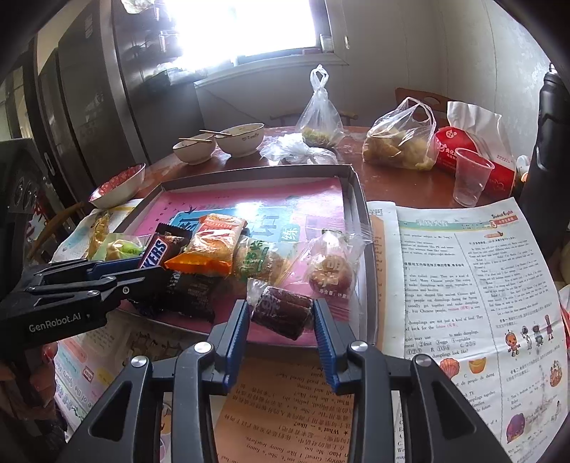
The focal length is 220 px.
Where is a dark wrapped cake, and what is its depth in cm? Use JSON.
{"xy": [283, 311], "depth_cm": 11.2}
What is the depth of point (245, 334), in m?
0.098
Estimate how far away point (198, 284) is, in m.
0.153
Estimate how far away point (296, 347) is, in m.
0.111
